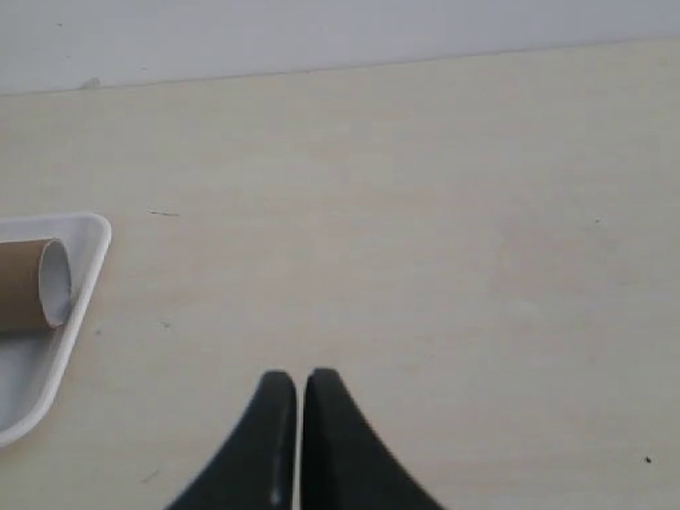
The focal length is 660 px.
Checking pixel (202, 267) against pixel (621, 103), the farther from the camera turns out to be pixel (621, 103).
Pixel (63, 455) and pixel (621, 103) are 49.3 cm apart.
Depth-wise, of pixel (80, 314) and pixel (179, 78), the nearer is pixel (80, 314).
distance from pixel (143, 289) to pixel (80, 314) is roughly 4.0 cm
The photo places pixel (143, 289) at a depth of 40.2 cm.
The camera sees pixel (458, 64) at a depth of 64.9 cm.
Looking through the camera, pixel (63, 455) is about 30.9 cm away.
